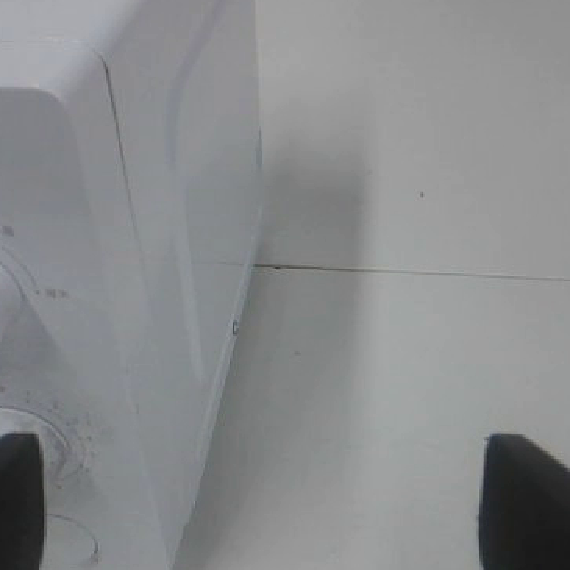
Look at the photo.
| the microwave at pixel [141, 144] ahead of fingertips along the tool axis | 16 centimeters. |
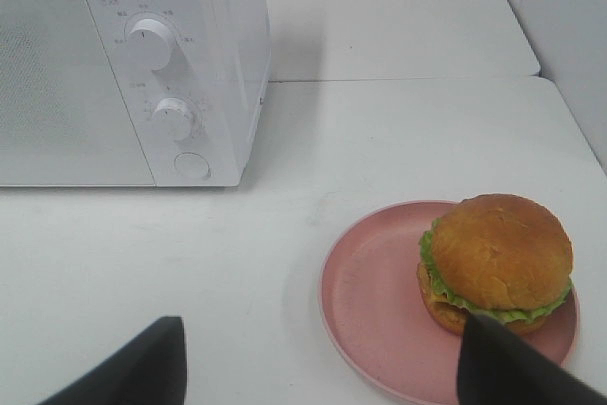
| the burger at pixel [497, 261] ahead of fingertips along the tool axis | 21 centimeters. |
